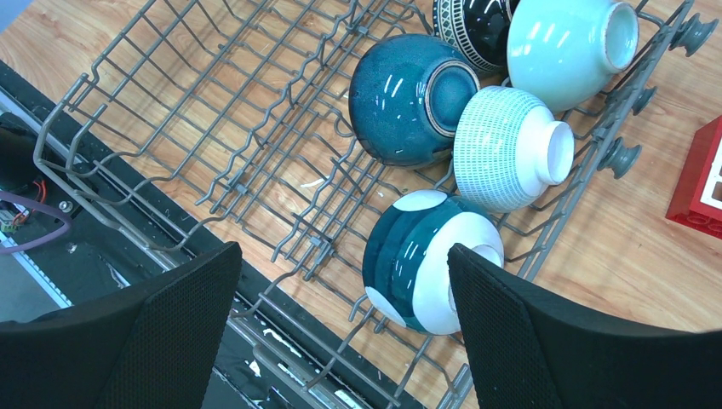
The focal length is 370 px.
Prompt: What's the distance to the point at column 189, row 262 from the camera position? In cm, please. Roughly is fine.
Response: approx. 12 centimetres

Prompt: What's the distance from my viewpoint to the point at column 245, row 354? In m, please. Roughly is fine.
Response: approx. 0.36 metres

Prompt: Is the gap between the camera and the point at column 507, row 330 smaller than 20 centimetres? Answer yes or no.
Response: yes

